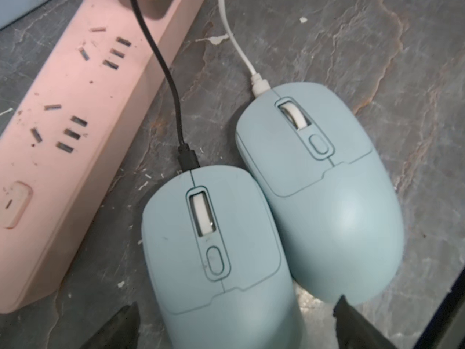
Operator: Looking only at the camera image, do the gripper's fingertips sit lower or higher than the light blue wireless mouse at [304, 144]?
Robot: lower
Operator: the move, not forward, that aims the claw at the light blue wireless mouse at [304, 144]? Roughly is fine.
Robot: 1 inch right; 2 inches up
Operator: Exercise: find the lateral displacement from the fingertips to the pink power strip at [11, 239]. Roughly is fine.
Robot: 4 inches left
